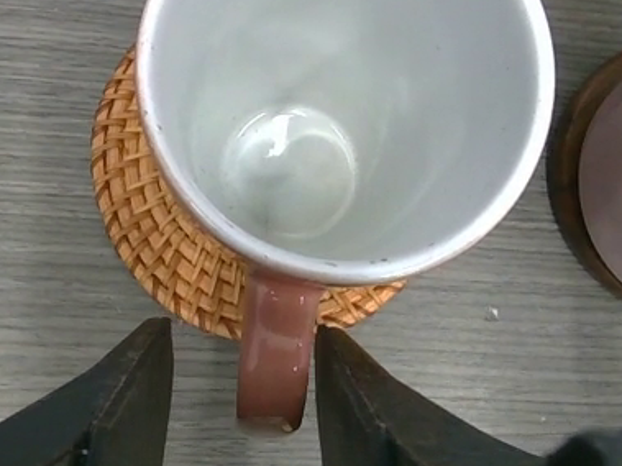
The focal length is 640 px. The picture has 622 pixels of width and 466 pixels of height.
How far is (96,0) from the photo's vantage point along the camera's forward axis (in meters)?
0.20

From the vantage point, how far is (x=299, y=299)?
120 mm

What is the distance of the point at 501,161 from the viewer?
10.9cm

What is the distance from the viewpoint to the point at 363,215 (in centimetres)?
15.1

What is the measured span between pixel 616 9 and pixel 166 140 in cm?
18.5

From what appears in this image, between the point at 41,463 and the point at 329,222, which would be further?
the point at 329,222

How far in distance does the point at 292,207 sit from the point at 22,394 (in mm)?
95

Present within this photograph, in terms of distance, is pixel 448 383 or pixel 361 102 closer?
pixel 361 102

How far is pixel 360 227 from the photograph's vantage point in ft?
0.48

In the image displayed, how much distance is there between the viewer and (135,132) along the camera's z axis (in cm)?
18.7

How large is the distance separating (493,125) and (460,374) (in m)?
0.10

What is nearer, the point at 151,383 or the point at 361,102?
the point at 151,383

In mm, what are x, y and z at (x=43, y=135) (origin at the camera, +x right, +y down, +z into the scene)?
(-80, -29, 187)

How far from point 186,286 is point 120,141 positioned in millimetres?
47

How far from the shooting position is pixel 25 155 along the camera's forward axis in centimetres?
18.6

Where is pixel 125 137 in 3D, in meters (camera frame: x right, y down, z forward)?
(-0.054, -0.028, 0.186)

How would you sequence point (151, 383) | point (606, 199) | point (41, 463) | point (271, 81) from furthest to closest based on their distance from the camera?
point (606, 199) → point (271, 81) → point (151, 383) → point (41, 463)

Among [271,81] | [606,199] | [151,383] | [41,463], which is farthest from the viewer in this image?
[606,199]

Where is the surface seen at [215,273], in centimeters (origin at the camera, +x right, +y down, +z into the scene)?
(-2.8, 1.2, 18.4)

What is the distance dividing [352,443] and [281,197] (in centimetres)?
8.0

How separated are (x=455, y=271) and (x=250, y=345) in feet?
0.32

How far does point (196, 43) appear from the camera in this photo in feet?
0.39

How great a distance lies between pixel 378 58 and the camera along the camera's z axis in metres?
0.14
